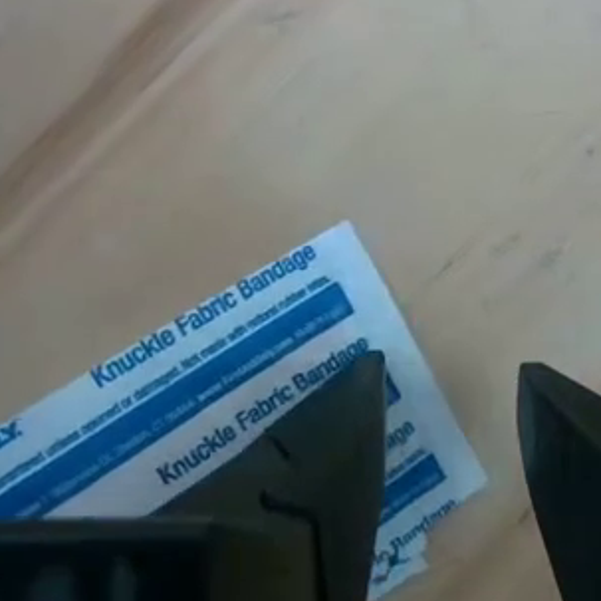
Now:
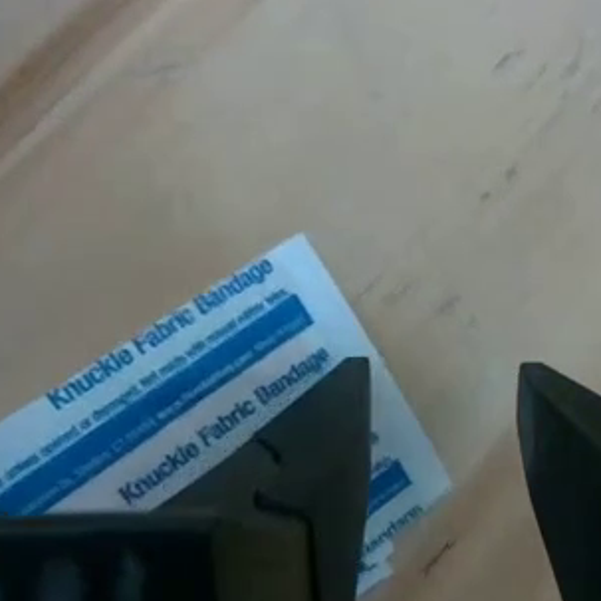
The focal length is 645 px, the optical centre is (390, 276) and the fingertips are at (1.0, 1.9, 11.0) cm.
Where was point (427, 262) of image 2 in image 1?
[507, 229]
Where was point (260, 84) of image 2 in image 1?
[368, 37]
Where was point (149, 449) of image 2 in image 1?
[188, 430]
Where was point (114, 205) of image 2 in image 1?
[205, 168]
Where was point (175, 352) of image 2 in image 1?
[217, 335]
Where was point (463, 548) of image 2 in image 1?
[499, 542]
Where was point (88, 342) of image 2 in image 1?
[140, 320]
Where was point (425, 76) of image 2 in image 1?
[530, 30]
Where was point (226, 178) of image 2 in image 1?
[315, 142]
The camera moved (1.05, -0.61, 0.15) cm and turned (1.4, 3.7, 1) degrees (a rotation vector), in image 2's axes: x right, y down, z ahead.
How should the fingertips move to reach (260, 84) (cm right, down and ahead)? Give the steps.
In image 1: (368, 37)
Lens distortion: small
Corrected for the turn = (368, 37) rotated by (-1.4, -3.7, -1) degrees = (322, 55)
Parallax in x = 322 − 260 = 62 px
Pixels from centre = 322 − 390 = -68 px
Depth = (focal length × move right − pixels from centre × move ahead) / parallax = (645 × 1.05 − (-68) × 0.15) / 62 = (677.25 − (-10.2)) / 62 = 687.45 / 62 = 11.1 cm
Right of the camera = (x − centre x) × depth / focal length = (260 − 390) × 11.1 / 645 = -2.2 cm
Down from the camera = (y − centre y) × depth / focal length = (84 − 276) × 11.1 / 645 = -3.3 cm
From the fingertips = (right, down, depth) − fingertips = (-2.2, -3.3, 11.1) − (1.0, 1.9, 11.0) = (-3.2, -5.2, 0.1) cm
Between the fingers? no
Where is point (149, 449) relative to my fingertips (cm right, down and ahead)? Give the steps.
In image 1: (188, 430)
Lens distortion: small
Corrected for the turn = (188, 430) rotated by (-1.4, -3.7, -1) degrees = (143, 454)
Parallax in x = 143 − 149 = -6 px, too small to triangulate
Depth by eye ≈ 10.0 cm
Right of the camera = (x − centre x) × depth / focal length = (149 − 390) × 10.0 / 645 = -3.7 cm
Down from the camera = (y − centre y) × depth / focal length = (449 − 276) × 10.0 / 645 = 2.7 cm
From the fingertips = (right, down, depth) − fingertips = (-3.7, 2.7, 10.0) − (1.0, 1.9, 11.0) = (-4.7, 0.8, -1.0) cm
Between the fingers? maybe
